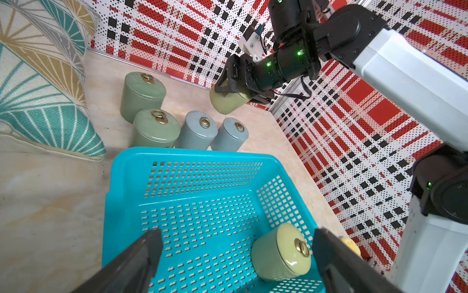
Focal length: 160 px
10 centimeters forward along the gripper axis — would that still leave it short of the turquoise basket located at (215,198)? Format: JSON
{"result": true}

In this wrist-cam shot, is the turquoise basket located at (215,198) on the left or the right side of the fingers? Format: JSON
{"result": "left"}

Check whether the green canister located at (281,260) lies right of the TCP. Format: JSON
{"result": true}

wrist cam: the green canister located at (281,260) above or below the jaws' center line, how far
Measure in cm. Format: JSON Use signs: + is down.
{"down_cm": 20.4}

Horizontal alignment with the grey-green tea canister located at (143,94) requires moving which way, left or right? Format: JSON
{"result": "left"}

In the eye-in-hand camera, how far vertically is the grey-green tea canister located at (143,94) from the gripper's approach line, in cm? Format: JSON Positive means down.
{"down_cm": -2.3}

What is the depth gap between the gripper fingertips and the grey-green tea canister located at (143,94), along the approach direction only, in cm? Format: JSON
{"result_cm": 28.1}

